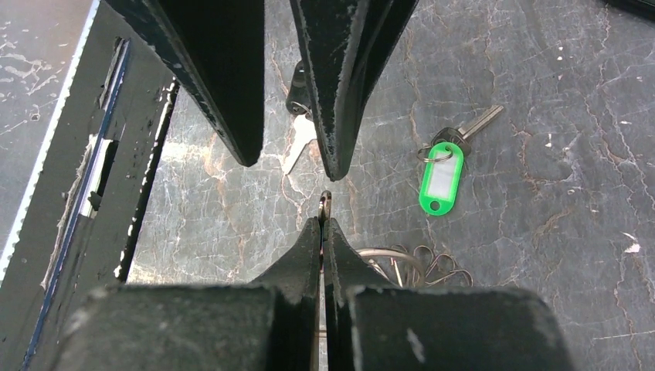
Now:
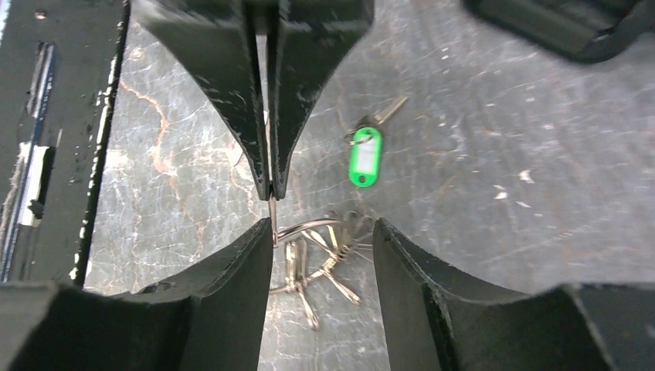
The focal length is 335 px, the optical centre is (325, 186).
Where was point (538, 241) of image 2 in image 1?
out of view
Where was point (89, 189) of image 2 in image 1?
[141, 186]
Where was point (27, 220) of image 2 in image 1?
[86, 211]
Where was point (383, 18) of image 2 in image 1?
[478, 11]
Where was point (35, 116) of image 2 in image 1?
[105, 109]
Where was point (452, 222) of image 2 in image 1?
[553, 275]
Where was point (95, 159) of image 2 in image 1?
[151, 156]
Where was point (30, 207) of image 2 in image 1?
[89, 198]
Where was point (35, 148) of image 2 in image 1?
[101, 140]
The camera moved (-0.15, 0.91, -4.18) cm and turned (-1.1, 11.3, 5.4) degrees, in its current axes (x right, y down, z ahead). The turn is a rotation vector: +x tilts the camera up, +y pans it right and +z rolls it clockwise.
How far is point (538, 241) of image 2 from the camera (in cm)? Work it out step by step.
In image 1: out of view, so can't triangulate
Depth by eye ~ 25.0 cm
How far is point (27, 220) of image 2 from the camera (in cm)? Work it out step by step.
In image 1: (86, 211)
Lens distortion: small
Corrected for the turn = (86, 211) rotated by (1.1, -11.3, -5.4) degrees = (-27, 239)
Disparity in x = -27 - 27 = -54 px
Pixels from centre = -27 - 325 = -352 px
Depth = (focal length * move right - pixels from centre * move ahead) / disparity = (335 * (-0.15) - (-352) * (-4.18)) / (-54) = (-50.25 - 1471.36) / (-54) = -1521.61 / (-54) = 28.2 cm
